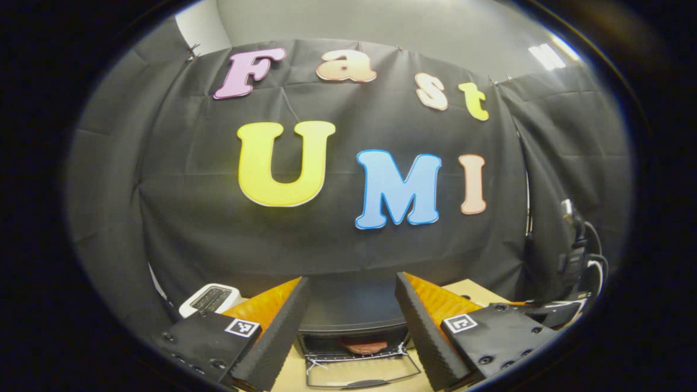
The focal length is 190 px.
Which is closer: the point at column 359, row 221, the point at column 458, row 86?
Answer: Looks like the point at column 359, row 221.
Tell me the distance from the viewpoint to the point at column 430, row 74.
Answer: Estimated at 725 mm.
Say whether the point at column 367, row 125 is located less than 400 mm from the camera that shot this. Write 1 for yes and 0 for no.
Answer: 0
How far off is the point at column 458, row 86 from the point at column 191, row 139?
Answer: Close to 1340 mm.
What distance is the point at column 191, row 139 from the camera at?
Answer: Approximately 543 mm.
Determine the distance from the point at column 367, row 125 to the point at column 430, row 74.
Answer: 547 mm or so.
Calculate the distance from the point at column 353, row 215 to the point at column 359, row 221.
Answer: approx 35 mm
